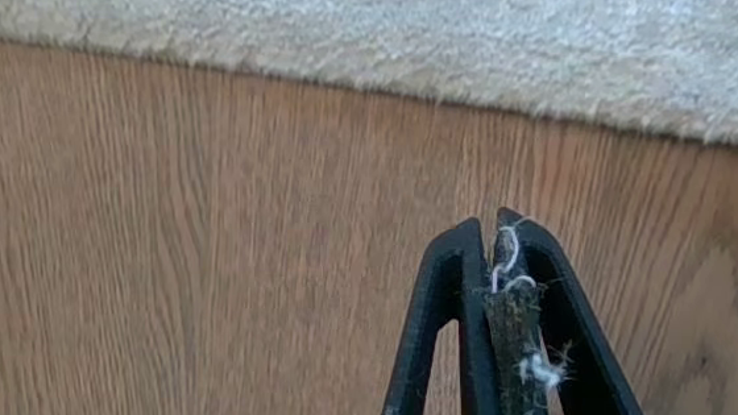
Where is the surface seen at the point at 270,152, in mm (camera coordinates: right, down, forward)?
(-51, -27, 452)

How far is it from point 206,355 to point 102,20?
18.8 cm

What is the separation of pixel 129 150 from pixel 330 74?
116 mm

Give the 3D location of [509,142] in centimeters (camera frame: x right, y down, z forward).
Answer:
(7.2, -3.2, 43.9)

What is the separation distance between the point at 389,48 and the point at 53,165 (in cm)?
19.0

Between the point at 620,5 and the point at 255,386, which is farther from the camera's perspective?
the point at 255,386

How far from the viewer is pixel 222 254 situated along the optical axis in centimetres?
47.1

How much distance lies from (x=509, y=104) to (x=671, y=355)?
0.173 metres

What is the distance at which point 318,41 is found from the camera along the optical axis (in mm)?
422

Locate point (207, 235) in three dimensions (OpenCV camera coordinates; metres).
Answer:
(-0.087, 0.016, 0.469)

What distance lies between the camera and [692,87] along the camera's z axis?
39.9cm

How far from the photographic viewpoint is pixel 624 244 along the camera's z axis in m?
0.449

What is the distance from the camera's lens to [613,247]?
1.476 ft

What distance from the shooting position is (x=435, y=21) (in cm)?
41.1

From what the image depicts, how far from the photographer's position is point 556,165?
440mm

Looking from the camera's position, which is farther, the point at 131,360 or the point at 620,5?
the point at 131,360

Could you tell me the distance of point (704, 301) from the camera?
1.492 feet

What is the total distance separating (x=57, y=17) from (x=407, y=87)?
17.3cm

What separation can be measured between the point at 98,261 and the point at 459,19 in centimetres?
23.6

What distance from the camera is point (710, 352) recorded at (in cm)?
46.3
